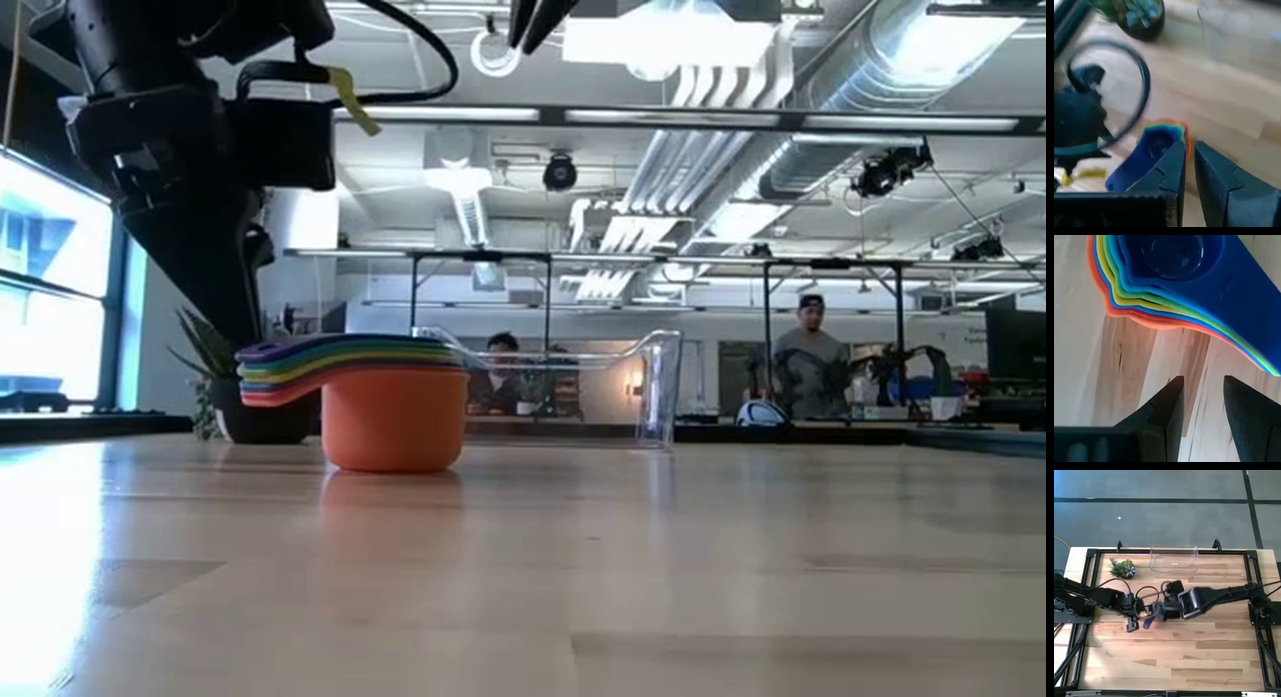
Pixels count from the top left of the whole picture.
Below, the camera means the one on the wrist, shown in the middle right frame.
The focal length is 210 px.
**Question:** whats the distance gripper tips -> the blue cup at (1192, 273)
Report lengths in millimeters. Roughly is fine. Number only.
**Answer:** 59

